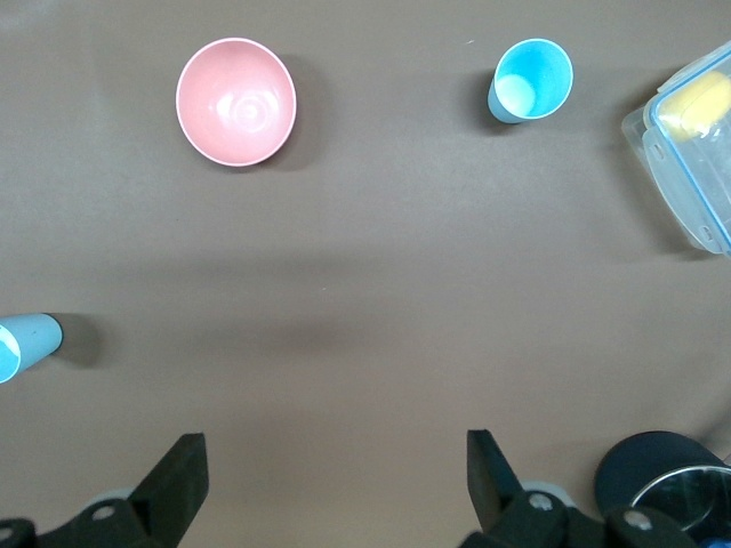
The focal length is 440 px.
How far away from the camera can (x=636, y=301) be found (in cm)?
54.3

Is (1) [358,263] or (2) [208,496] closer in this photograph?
(1) [358,263]

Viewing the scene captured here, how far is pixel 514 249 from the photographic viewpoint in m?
0.54

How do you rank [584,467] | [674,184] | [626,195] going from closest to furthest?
1. [674,184]
2. [626,195]
3. [584,467]

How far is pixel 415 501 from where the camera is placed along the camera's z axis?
60.3 centimetres

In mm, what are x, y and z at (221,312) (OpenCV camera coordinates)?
(-191, 47, 574)

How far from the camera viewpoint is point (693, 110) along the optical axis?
0.45 meters

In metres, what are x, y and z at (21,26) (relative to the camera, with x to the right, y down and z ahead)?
(-0.418, -0.300, 0.530)

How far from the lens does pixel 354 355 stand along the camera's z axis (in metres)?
0.57

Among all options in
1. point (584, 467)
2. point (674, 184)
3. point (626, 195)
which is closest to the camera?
point (674, 184)

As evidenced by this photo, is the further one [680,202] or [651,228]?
[651,228]

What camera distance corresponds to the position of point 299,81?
0.52m

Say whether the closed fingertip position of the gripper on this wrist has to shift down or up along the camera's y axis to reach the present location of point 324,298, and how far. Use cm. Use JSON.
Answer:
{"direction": "up", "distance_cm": 3.1}

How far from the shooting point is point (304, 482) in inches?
23.88

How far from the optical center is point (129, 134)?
54.4cm

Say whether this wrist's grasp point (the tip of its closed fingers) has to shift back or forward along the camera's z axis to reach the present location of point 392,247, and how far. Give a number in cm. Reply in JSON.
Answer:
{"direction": "forward", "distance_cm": 38.5}

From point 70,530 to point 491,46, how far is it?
0.56 metres

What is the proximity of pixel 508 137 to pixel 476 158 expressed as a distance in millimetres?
44

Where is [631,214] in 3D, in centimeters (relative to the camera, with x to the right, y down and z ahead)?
(31.6, -7.4, 52.7)

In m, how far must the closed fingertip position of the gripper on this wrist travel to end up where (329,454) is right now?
0.47

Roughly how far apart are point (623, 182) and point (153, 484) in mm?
568

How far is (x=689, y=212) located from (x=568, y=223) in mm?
122

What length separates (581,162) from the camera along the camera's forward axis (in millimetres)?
521

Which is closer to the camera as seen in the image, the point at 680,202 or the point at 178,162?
the point at 680,202

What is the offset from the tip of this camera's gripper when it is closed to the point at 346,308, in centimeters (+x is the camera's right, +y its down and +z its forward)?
(-1.7, -1.8, 40.0)

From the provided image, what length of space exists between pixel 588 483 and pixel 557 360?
0.591 ft

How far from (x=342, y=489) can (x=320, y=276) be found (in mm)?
297
